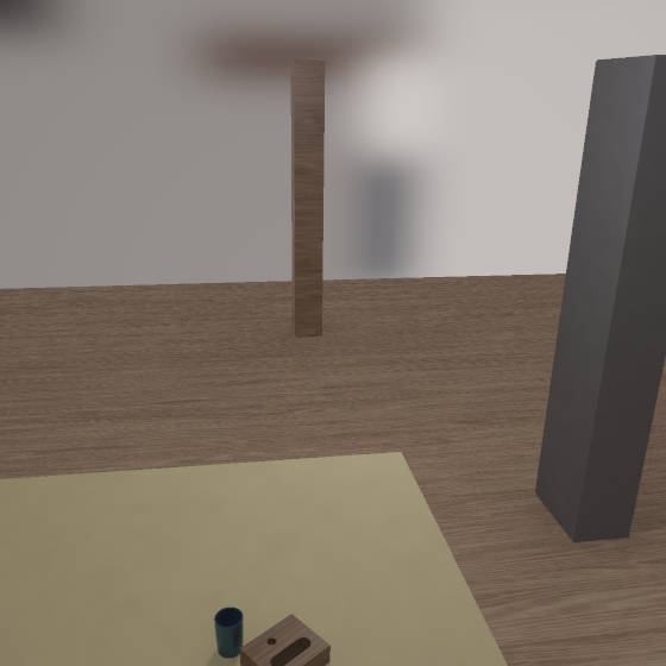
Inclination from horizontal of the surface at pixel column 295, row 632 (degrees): 1
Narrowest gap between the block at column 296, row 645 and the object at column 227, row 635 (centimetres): 1
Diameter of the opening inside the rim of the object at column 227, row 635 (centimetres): 3
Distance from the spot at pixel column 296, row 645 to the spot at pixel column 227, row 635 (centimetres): 8
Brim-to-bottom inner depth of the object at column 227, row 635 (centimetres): 4
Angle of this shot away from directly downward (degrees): 70
